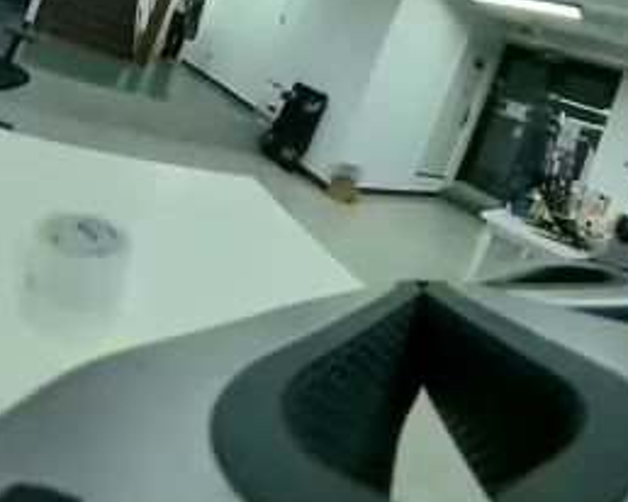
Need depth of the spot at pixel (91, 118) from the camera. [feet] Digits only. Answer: 7.9
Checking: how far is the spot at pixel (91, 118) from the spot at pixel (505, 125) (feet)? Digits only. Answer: 12.2
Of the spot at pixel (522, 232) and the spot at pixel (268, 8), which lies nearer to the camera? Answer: spot at pixel (522, 232)
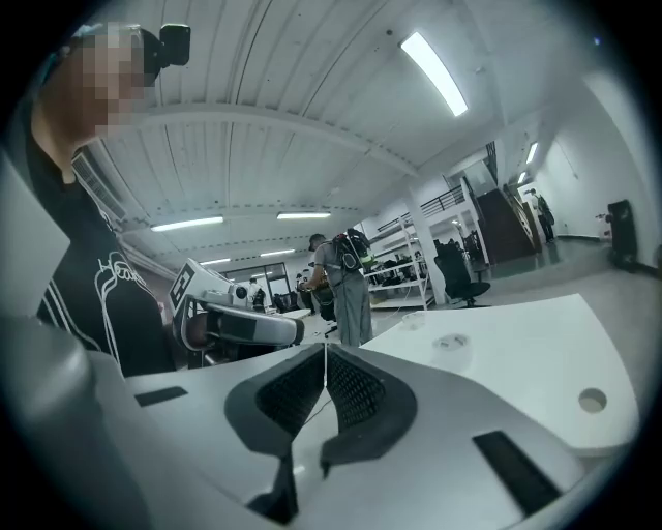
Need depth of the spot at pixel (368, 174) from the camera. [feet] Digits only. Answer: 7.3
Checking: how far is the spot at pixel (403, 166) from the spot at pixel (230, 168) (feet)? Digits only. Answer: 7.5
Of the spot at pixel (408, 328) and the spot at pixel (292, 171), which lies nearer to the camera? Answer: spot at pixel (408, 328)
